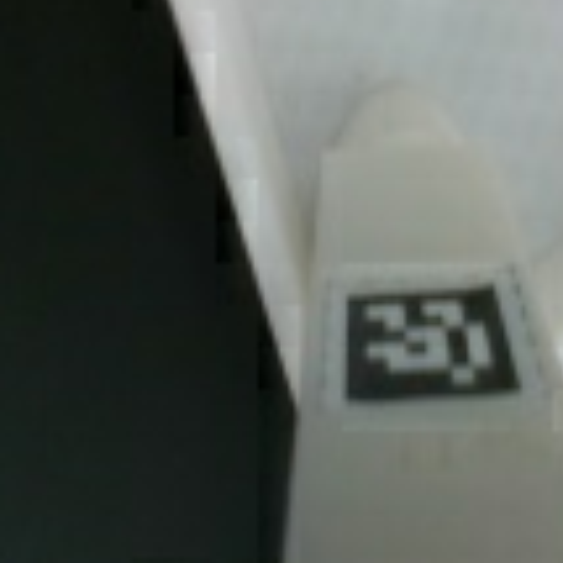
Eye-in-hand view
between the surface at (197, 71) and the surface at (149, 255) which is further from camera
Tell me briefly. Looks like the surface at (149, 255).
Report the depth value at the surface at (92, 155). Answer in a sentence. The camera is 18.7 cm from the surface at (92, 155).
Where along the depth axis is the surface at (249, 213), counting from the camera? Tell me briefly. Around 15.9 cm.
the depth at the surface at (255, 339)? Tell me briefly. Close to 19.2 cm.
Estimate how far the surface at (139, 307) lies from the surface at (92, 155) in the physical scene. Tell me briefly. ~2.2 cm
does the surface at (139, 307) exceed 13 cm in distance from the camera
Reply YES or NO. YES
I need to know: is the surface at (165, 144) over 10 cm from the camera? Reply YES or NO. YES
How distant is the surface at (197, 71) from the surface at (149, 255)? Tell me briefly. Around 4.2 cm.
